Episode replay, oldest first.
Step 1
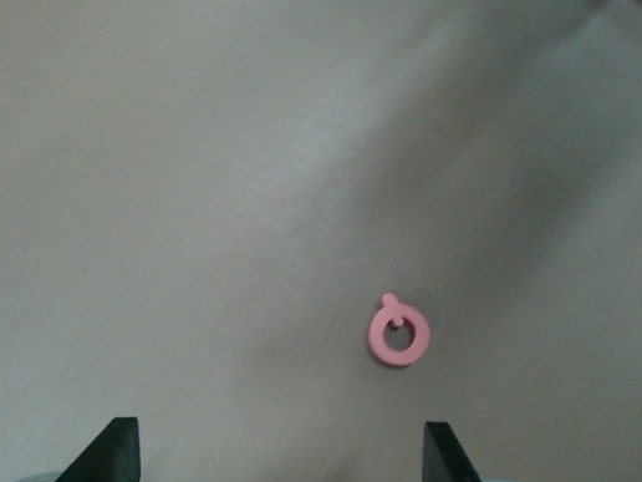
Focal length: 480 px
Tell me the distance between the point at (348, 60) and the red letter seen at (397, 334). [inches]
6 inches

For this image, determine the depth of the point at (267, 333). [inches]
10 inches

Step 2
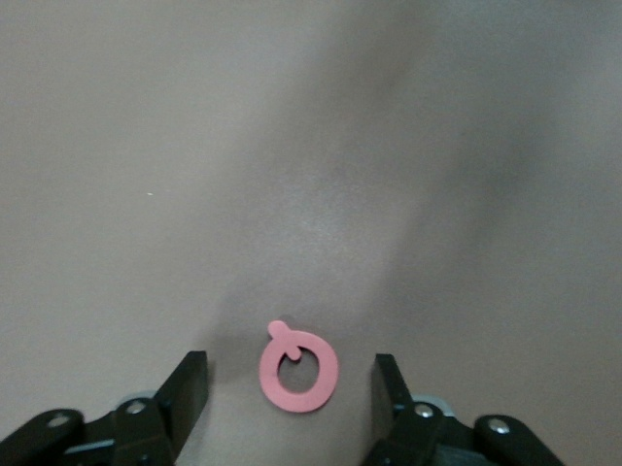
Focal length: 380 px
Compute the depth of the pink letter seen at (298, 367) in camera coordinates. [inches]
6 inches

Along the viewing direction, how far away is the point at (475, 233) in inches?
7 inches

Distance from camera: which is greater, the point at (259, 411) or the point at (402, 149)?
the point at (402, 149)

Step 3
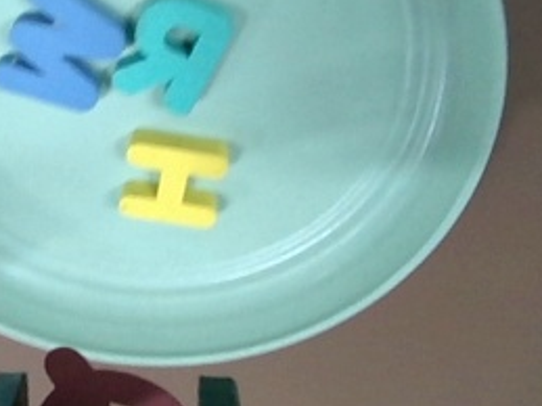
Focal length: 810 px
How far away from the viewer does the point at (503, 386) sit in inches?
13 inches

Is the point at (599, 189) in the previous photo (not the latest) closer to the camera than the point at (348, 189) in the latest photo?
yep

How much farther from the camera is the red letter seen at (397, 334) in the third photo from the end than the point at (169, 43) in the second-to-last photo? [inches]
2 inches

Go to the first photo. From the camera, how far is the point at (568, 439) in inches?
10 inches

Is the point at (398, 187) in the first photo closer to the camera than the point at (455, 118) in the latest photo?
nope

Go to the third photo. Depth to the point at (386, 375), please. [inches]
13 inches

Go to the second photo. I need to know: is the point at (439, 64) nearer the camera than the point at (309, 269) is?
nope

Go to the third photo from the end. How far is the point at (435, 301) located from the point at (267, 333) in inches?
4 inches

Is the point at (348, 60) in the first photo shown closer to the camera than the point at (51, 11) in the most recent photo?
nope

